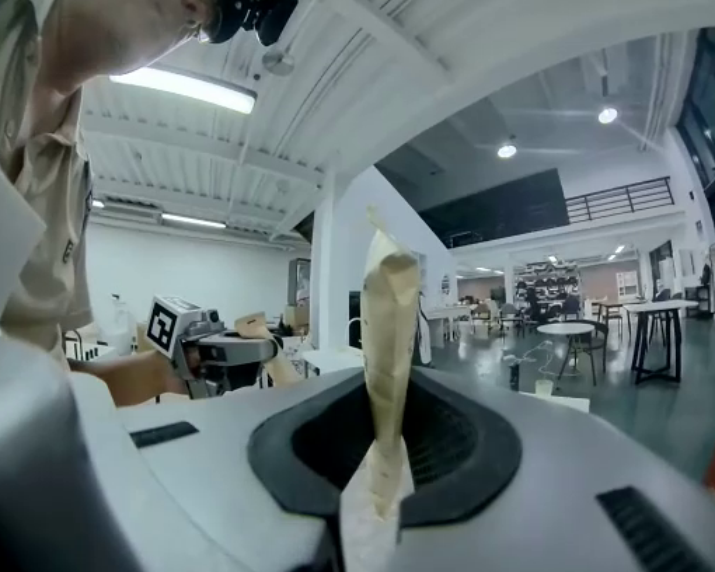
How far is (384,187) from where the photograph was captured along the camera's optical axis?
3.84m

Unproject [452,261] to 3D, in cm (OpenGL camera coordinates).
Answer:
(248.9, 62.3, -519.3)

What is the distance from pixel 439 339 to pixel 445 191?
6.03 meters

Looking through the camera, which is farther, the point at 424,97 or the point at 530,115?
the point at 530,115

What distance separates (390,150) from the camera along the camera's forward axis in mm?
1715

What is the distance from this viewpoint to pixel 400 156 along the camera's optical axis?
631.4cm

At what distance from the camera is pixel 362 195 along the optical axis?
3389mm

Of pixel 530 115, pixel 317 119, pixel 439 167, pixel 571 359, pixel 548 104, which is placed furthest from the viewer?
pixel 439 167

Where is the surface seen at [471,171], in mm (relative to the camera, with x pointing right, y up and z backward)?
(4029, 4088, -6212)

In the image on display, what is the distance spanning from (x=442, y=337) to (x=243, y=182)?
14.156ft

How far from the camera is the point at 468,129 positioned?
4841 mm

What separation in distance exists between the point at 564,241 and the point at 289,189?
6.76 m

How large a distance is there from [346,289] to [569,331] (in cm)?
208.7

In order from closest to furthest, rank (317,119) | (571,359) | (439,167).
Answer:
1. (317,119)
2. (571,359)
3. (439,167)

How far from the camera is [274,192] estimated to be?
122.97 inches

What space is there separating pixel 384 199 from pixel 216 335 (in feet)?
13.01

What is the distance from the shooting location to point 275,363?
281mm

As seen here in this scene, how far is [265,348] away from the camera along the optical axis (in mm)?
270

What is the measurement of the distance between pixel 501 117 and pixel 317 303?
6785 mm

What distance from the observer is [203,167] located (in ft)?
7.69

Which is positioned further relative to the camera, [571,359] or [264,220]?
[264,220]

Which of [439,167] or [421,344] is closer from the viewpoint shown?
[421,344]

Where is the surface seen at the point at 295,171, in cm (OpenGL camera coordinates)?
(-79.7, 136.7, -235.7)
